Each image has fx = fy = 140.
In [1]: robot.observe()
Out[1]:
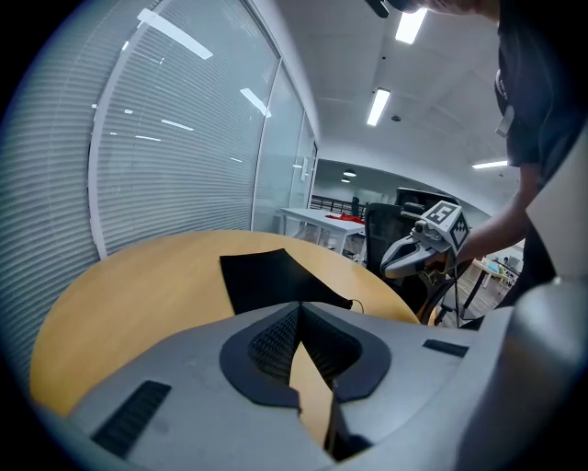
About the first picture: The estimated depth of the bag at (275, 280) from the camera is 36.7cm.
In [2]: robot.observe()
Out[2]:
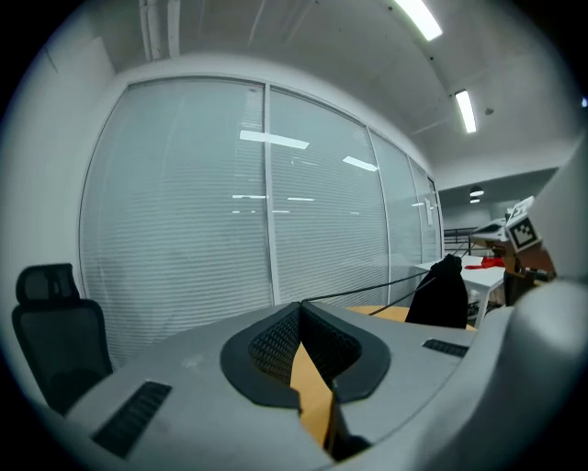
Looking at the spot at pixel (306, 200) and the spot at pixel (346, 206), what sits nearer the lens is the spot at pixel (306, 200).
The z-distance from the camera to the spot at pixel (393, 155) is 145.2cm.
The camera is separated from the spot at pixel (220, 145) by 60.4cm.
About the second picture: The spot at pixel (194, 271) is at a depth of 52.9cm.
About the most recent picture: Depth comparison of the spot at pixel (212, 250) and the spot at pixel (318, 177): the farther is the spot at pixel (318, 177).
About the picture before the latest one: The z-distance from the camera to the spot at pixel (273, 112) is 109.3cm.
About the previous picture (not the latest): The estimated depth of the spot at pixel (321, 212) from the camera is 202.0cm.
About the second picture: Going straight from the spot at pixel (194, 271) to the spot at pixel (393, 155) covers 229.0cm.
